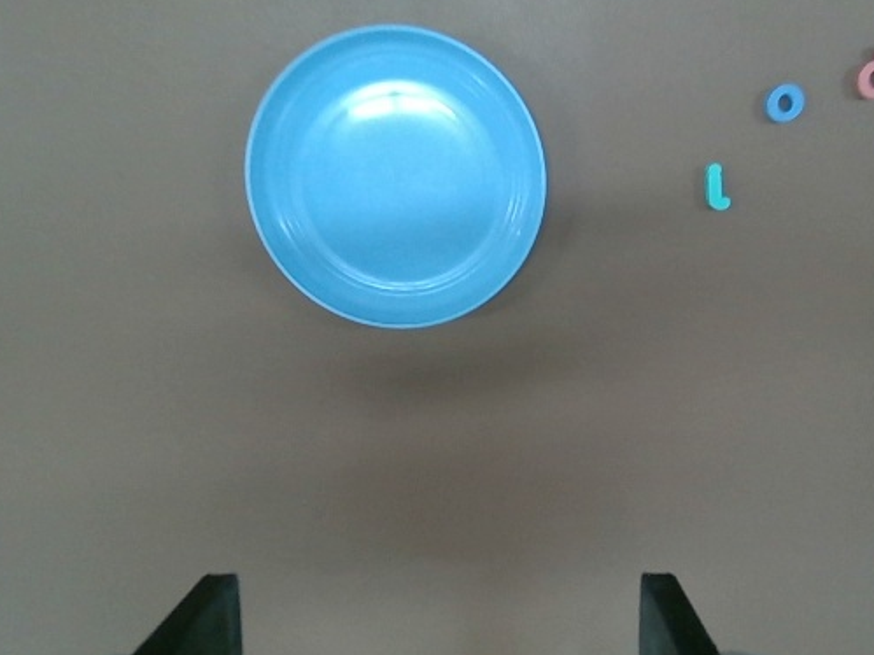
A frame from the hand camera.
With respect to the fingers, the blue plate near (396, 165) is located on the left.
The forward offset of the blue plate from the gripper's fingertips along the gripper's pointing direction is 31 cm.
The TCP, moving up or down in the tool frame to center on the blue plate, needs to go 15 cm up.
